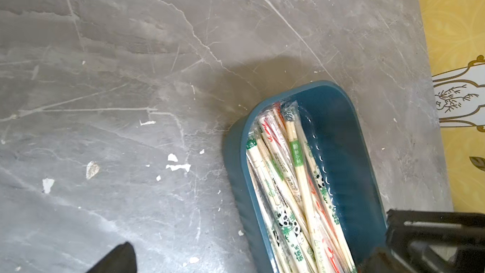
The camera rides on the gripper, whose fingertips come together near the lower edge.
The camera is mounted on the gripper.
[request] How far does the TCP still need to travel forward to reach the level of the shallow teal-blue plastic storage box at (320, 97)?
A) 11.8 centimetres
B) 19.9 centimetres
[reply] B)
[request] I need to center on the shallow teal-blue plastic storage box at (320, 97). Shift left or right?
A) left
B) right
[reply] B)
